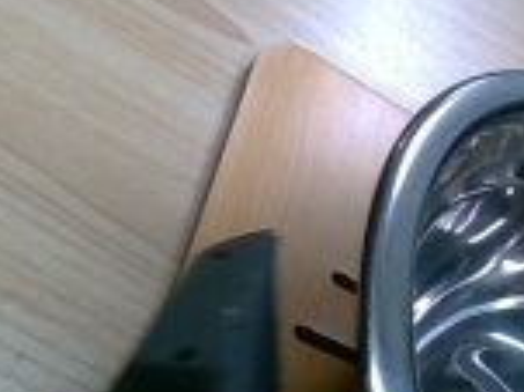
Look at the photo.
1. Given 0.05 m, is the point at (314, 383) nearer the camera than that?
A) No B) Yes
A)
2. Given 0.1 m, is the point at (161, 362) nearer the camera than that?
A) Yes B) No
A)
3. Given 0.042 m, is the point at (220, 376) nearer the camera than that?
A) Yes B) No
B)
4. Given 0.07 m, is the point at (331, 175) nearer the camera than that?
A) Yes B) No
B)
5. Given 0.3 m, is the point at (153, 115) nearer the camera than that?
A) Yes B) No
A)
